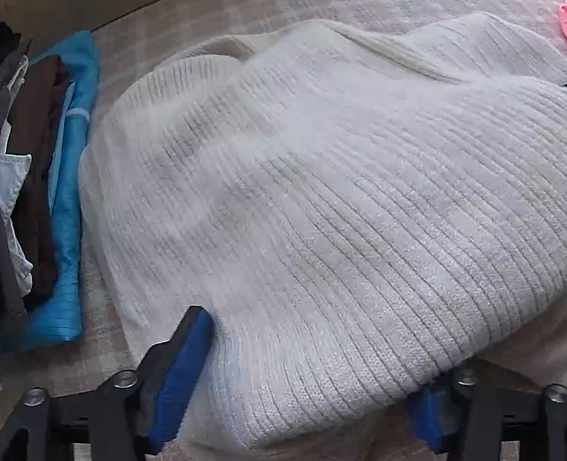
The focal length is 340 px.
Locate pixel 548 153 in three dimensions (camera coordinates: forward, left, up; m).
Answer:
(0.074, -0.077, 0.022)

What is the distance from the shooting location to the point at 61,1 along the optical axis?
0.841 ft

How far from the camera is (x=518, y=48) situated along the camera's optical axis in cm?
13.6

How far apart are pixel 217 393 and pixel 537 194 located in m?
0.117

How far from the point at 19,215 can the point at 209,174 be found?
5.38 inches

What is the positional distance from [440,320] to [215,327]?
7.6cm

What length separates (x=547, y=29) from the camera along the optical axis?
236 mm

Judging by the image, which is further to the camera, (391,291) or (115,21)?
(115,21)

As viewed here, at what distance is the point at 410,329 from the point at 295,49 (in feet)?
0.441

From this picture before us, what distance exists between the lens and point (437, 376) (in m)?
0.075

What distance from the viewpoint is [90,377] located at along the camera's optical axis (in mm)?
170

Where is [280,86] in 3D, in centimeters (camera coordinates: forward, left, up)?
(13.8, 0.2, 6.3)

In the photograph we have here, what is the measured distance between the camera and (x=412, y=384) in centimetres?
7.5

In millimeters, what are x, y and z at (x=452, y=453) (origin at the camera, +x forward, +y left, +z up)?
(53, -36, -49)

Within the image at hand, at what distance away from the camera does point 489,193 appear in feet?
0.265

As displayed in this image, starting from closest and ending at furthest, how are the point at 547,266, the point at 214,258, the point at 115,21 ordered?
the point at 547,266 → the point at 214,258 → the point at 115,21

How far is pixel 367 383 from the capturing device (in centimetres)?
7.8

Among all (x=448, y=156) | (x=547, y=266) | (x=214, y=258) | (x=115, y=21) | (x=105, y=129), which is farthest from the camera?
(x=115, y=21)

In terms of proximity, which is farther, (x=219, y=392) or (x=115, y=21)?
(x=115, y=21)

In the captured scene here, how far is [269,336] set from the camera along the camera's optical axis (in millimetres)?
100

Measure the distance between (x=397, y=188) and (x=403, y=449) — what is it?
14.0 centimetres

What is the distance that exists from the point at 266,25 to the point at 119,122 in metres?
0.166
